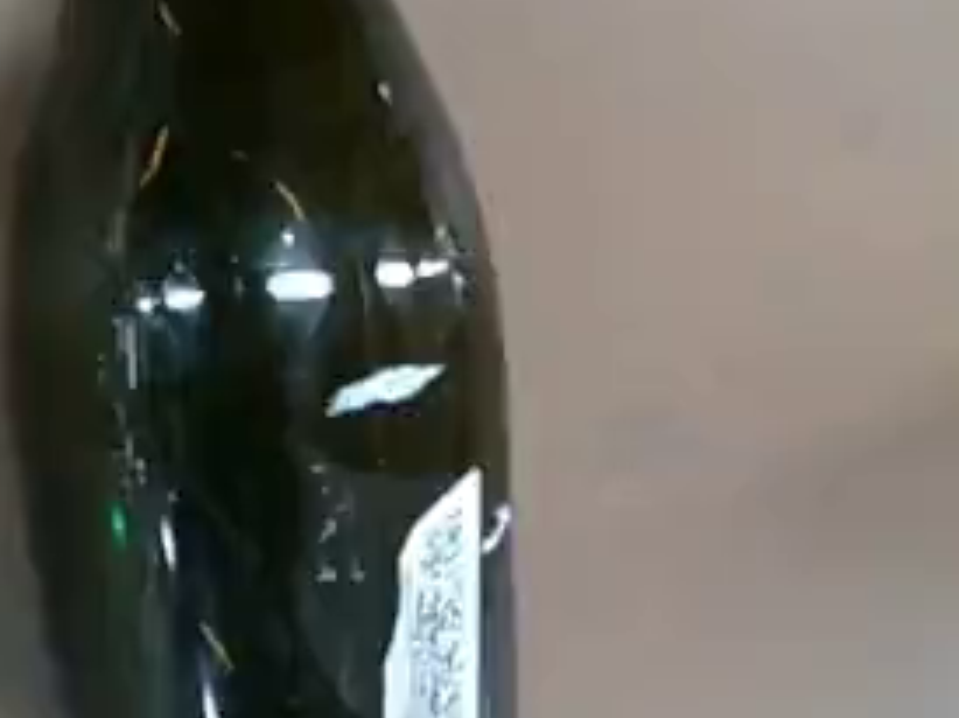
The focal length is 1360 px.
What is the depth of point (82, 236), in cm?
20.5
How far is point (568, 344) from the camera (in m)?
0.322
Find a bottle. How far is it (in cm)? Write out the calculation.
Pixel: (253, 299)
Edge pixels: (19, 218), (466, 181)
Span in pixels = √((466 - 19)² + (218 - 181)²) = 449 px
Real span ≈ 7.1 cm
Depth = focal length · real span / span in pixels = 1360 · 7.1 / 449 = 21.5 cm
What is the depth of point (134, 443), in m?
0.209
